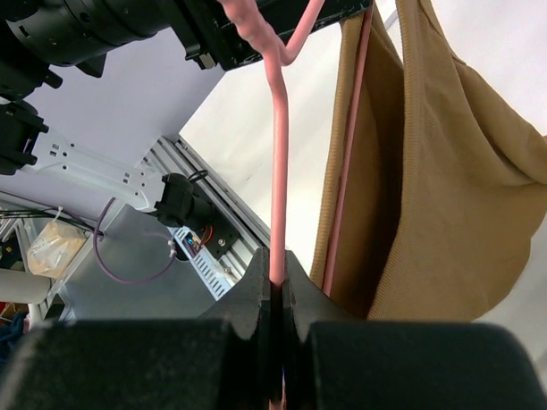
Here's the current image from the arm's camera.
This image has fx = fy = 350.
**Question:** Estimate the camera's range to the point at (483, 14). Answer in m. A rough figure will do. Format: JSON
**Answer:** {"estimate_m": 0.56}

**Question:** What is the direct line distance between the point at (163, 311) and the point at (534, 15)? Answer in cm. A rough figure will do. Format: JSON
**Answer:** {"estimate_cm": 83}

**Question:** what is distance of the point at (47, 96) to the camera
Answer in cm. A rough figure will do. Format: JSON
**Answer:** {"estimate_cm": 71}

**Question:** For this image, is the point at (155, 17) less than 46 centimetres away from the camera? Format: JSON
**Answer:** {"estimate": true}

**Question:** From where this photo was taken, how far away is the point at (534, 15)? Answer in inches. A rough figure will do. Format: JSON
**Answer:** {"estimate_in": 20}

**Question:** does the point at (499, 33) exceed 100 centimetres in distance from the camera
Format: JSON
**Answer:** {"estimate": false}

